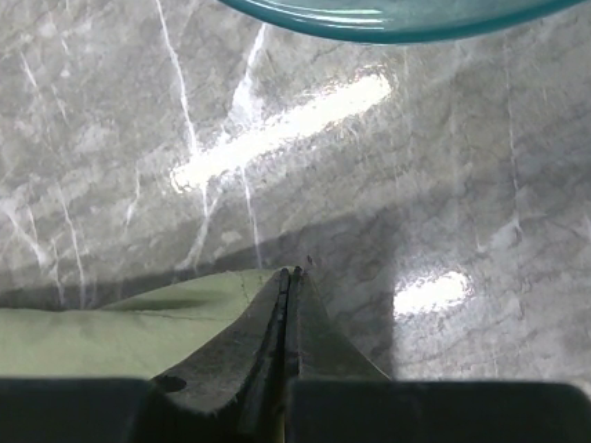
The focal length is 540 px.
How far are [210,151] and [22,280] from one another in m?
0.138

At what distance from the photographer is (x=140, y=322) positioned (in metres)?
0.240

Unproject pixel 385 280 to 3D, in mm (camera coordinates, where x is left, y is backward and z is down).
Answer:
(-34, -203, 22)

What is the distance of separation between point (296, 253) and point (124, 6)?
0.118m

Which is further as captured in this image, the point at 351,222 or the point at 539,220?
the point at 351,222

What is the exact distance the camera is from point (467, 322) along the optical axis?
195 mm

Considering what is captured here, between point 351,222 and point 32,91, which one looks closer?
point 351,222

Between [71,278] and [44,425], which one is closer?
[44,425]

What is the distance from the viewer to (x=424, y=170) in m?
0.185

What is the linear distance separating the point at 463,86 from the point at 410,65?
0.018 m

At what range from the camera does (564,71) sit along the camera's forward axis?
16.0cm

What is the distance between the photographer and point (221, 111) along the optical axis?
0.209 metres

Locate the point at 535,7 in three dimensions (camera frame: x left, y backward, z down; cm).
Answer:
(-4.0, -8.8, -3.5)

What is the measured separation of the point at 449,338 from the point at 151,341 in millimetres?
126

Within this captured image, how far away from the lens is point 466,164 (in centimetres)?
17.9

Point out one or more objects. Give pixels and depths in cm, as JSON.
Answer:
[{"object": "green cloth", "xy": [24, 338], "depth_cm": 27.1}]

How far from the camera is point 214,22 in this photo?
0.200 meters

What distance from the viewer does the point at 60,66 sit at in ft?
0.765
